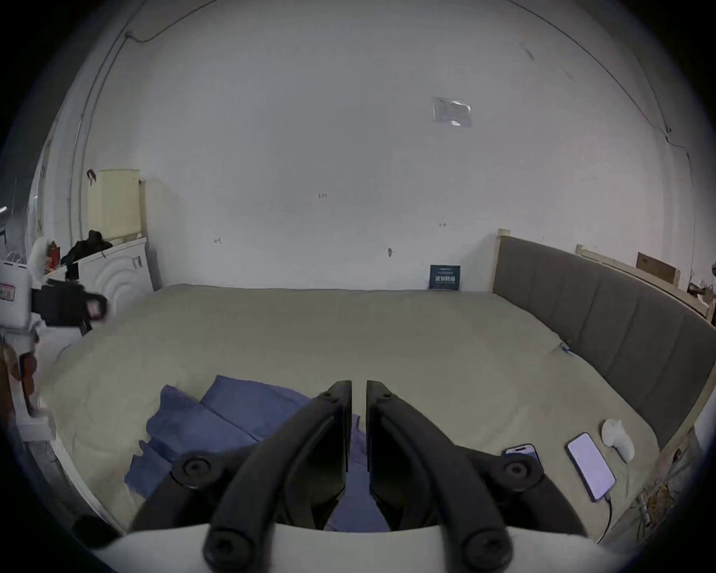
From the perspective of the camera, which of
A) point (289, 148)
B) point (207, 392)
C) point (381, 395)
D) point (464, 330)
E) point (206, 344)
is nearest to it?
point (381, 395)

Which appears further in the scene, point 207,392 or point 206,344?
point 206,344

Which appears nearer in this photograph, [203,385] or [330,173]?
[203,385]

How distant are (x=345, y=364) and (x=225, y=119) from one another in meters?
1.40

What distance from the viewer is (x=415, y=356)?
557 millimetres

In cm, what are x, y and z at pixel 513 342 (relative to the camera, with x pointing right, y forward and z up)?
(48.6, 55.0, -17.3)

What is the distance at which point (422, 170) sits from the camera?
949mm

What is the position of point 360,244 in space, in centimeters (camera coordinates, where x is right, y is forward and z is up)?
(1.1, 107.4, 21.0)

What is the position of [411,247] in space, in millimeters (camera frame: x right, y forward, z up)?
(270, 1073, 198)

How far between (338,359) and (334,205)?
75.4 cm

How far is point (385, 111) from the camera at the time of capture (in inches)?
33.53

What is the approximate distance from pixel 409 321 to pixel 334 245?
554 mm

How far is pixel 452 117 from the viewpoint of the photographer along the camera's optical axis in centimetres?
84.1

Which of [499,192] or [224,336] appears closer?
[224,336]

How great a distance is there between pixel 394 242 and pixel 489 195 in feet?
1.98

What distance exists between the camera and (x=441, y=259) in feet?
3.57

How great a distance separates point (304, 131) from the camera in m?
0.89

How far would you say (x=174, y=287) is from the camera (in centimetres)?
107.8

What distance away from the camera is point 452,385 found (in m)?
0.44

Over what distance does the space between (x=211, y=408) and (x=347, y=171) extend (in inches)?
41.49

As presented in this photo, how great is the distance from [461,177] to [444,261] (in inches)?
18.29

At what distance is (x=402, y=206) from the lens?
1.01 metres

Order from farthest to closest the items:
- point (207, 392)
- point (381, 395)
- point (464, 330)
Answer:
point (464, 330)
point (207, 392)
point (381, 395)
